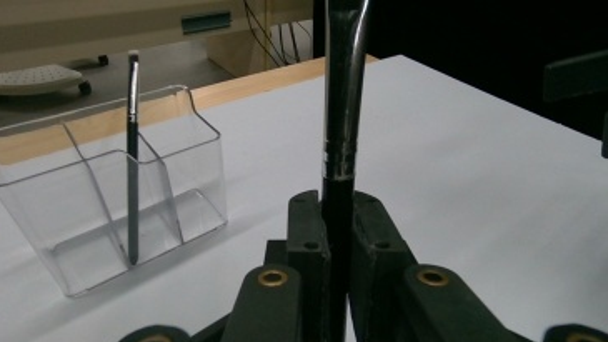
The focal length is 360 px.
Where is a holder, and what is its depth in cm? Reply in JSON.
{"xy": [65, 169], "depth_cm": 19.4}
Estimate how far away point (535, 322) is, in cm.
25.1
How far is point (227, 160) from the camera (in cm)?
37.0
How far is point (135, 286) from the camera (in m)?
0.256
